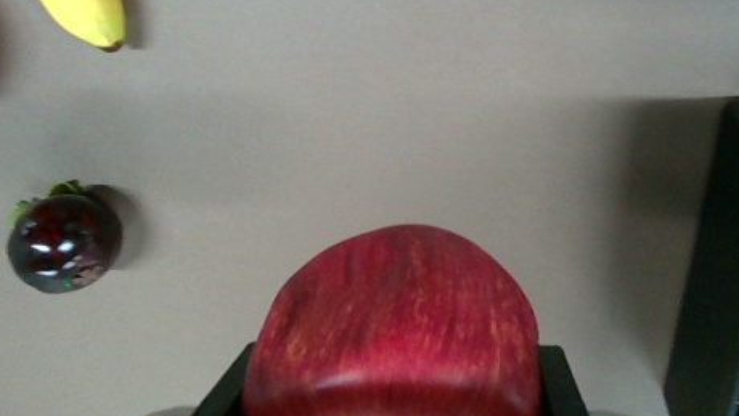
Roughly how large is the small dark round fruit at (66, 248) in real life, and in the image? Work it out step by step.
True size: about 5.7 cm
Edge pixels: (52, 194), (77, 287)
Size in pixels = sqrt((77 - 52)^2 + (287 - 194)^2) = 96 px
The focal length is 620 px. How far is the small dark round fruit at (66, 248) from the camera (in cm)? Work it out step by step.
Distance from the camera = focal length * true size / size in pixels = 620 * 5.7 / 96 = 36.8 cm
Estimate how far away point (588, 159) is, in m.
0.380
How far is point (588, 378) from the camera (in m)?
0.438
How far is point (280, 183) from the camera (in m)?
0.392
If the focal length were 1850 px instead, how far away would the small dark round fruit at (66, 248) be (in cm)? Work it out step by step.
Distance from the camera = focal length * true size / size in pixels = 1850 * 5.7 / 96 = 109.8 cm
